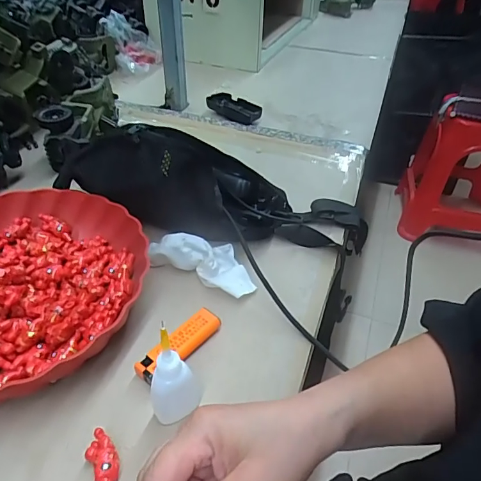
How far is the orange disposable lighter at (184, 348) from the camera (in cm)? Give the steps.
Edge pixels: (140, 377), (215, 315)
Real span ≈ 8.3 cm
Span in the image = √((215 - 140)² + (377 - 315)²) = 97 px
Focal length ≈ 420 px
Distance = focal length · real span / span in the image = 420 · 8.3 / 97 = 35.9 cm
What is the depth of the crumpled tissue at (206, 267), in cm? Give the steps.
Edge pixels: (149, 246), (256, 287)
Real span ≈ 11.7 cm
Span in the image = √((256 - 149)² + (287 - 246)²) = 115 px
Distance = focal length · real span / span in the image = 420 · 11.7 / 115 = 42.7 cm
